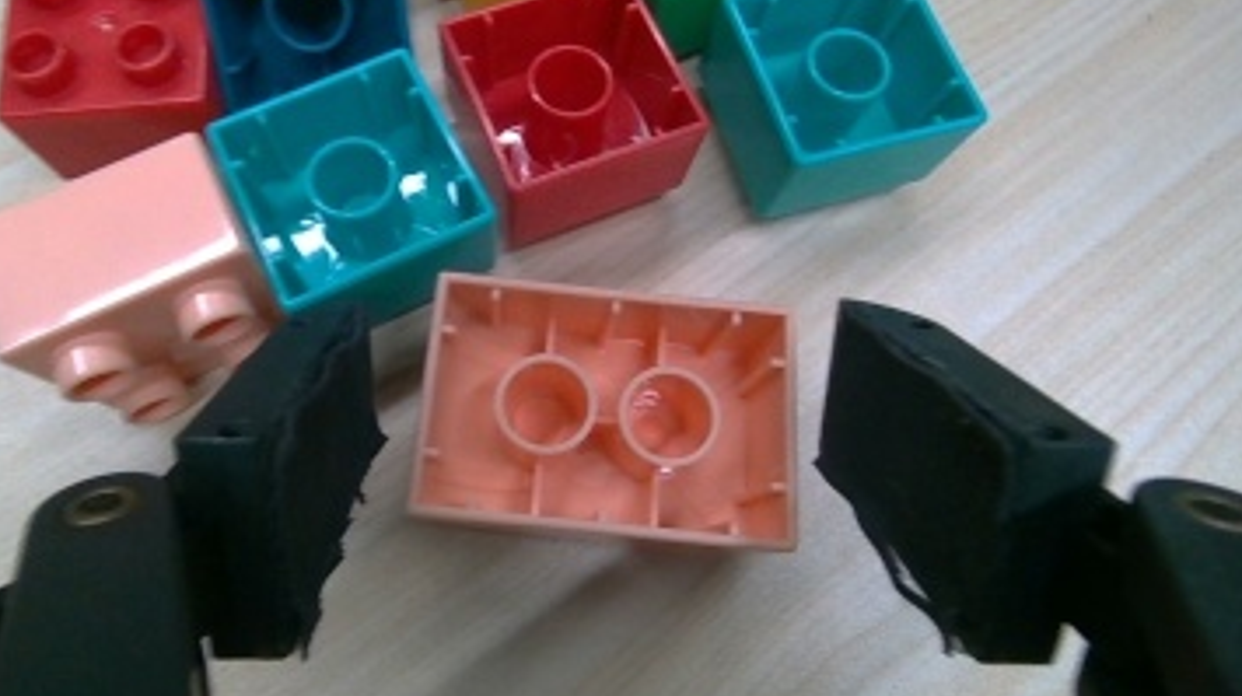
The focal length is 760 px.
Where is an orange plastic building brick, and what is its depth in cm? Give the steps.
Location: (610, 396)
Edges: (424, 395), (793, 432)
Size in pixels = √((793 − 424)² + (432 − 395)²) = 371 px
Real size ≈ 4.7 cm
Depth = focal length × real size ÷ size in pixels = 760 × 4.7 ÷ 371 = 9.6 cm
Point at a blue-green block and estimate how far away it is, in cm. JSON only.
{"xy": [848, 106], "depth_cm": 11.5}
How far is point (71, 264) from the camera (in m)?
0.093
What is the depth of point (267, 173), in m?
0.117
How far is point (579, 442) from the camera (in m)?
0.095
